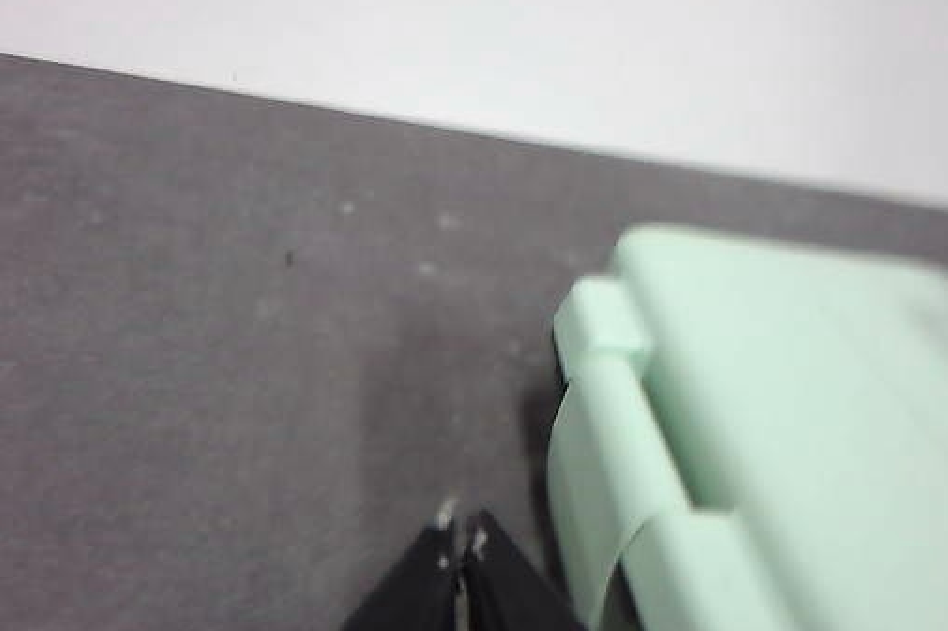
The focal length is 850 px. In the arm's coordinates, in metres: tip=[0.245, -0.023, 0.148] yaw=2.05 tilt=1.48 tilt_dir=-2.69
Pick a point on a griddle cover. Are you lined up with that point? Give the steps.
Griddle cover: pixel (825, 451)
Spot straight below the gripper: below the image
Gap right in the image ≈ 0.106 m
Gap up in the image ≈ 0.098 m
Image right, in the arm's axes = (cos(yaw), sin(yaw)) = (cos(2.05), sin(2.05)) = (-0.461, 0.887)
Image up, in the arm's axes = (-sin(yaw), cos(yaw)) = (-0.887, -0.461)
Move = gap right × image right + gap up × image up = 0.106 × (-0.461, 0.887) + 0.098 × (-0.887, -0.461) = (-0.136, 0.049) m
New position = tip + move = (0.245, -0.023) + (-0.136, 0.049) = (0.109, 0.026) m
Distance to move = √((-0.136)² + 0.049²) = 0.145 m
Lined up (within 0.02 m)? 0.145 ≥ 0.02, so no
